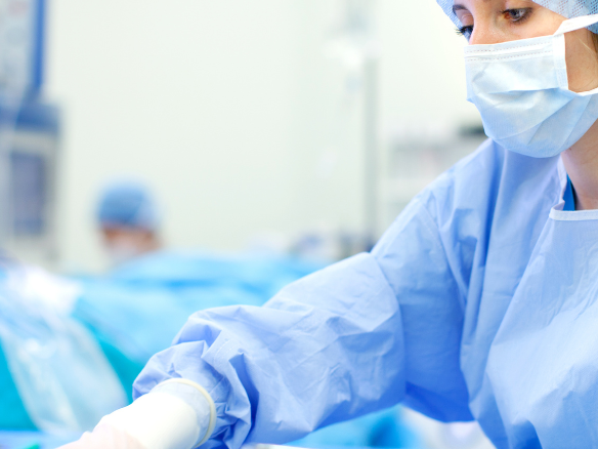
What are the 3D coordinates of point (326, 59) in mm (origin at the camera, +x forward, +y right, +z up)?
(4256, 150, 889)

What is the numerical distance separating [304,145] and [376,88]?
2.20 ft

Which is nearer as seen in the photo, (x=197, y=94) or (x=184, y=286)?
(x=184, y=286)

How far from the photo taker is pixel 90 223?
4406 millimetres

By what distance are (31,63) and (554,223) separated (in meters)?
2.44

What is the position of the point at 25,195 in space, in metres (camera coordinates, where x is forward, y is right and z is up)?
(3.61, -1.21, 0.13)

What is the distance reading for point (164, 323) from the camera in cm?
188

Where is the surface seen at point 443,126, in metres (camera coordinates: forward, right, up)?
(3.69, 0.69, 0.46)

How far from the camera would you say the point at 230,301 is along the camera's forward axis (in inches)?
84.7

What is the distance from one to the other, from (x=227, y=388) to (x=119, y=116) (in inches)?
146

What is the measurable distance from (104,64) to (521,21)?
3786 millimetres

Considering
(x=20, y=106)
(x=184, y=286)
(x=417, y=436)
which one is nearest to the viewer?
(x=417, y=436)

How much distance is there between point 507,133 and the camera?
90cm

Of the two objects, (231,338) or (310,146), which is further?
(310,146)

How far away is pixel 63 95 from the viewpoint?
438cm

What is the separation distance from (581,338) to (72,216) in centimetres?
391

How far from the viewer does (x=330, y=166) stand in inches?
168

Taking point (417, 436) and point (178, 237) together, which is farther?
point (178, 237)

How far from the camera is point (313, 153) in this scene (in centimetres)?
435

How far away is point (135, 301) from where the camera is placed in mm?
1923

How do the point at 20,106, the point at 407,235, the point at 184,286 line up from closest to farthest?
the point at 407,235, the point at 184,286, the point at 20,106

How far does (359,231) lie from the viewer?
402 cm

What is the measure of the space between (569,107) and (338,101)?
338 cm
